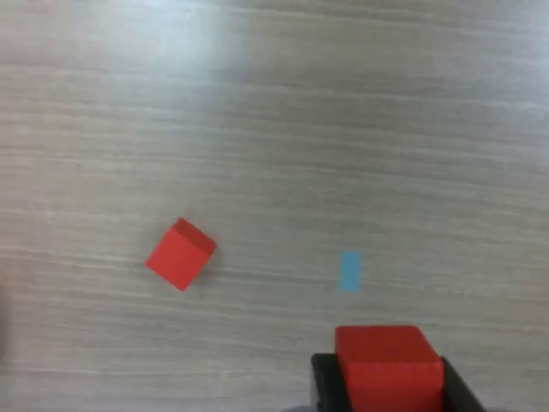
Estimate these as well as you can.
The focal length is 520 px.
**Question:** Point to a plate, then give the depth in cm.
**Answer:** not found

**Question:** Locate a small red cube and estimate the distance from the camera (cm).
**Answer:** (388, 367), 14 cm

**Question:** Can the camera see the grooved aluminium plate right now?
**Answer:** no

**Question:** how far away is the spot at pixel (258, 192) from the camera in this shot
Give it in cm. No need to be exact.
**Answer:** 29 cm

